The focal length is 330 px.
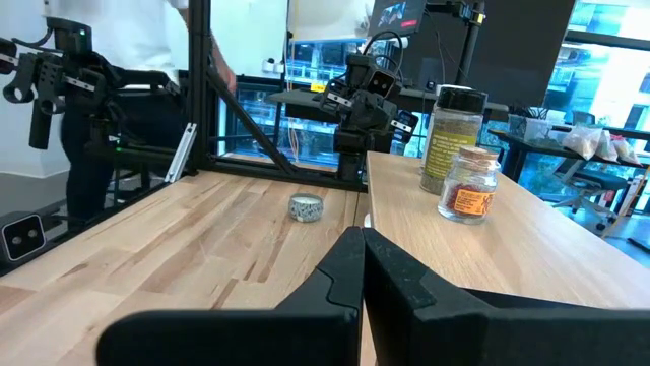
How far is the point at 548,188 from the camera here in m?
2.879

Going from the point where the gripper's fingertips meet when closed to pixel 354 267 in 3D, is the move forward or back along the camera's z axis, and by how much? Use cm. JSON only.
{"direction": "back", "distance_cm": 3.4}

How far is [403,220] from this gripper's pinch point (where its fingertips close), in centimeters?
14.3

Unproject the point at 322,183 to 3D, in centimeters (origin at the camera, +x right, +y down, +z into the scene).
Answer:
(-1.9, -0.3, 78.2)

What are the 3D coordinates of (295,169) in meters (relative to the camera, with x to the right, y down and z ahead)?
(-0.088, -0.039, 0.815)

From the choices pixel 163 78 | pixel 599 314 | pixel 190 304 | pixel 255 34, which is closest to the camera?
pixel 599 314

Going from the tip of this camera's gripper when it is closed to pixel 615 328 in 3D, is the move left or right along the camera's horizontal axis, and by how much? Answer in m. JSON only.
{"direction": "right", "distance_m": 0.020}

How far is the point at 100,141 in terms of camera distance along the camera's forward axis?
2.622 ft

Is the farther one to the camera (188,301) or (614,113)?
(614,113)

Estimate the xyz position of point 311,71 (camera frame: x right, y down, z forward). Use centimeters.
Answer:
(-18.6, -108.7, 315.3)

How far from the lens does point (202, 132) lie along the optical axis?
766 millimetres

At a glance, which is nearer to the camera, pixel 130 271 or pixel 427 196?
pixel 427 196

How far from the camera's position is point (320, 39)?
308.5cm

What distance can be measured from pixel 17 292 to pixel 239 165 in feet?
1.665

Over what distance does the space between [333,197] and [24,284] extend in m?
0.508

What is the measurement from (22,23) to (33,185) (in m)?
1.090

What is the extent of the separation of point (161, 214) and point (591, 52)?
3837 millimetres

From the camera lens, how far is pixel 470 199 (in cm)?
24.0

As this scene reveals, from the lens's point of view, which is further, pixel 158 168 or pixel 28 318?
pixel 158 168

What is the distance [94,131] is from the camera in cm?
79.2

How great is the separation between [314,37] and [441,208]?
3.168 meters

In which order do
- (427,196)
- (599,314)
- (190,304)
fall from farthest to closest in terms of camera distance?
(190,304), (427,196), (599,314)

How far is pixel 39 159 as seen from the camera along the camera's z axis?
247.3 centimetres

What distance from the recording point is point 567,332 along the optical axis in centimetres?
3.5

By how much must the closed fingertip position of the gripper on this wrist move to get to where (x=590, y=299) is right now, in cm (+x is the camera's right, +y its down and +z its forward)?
(13.5, 4.5, 7.3)

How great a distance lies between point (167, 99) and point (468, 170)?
786 millimetres

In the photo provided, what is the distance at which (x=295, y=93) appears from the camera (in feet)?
4.144
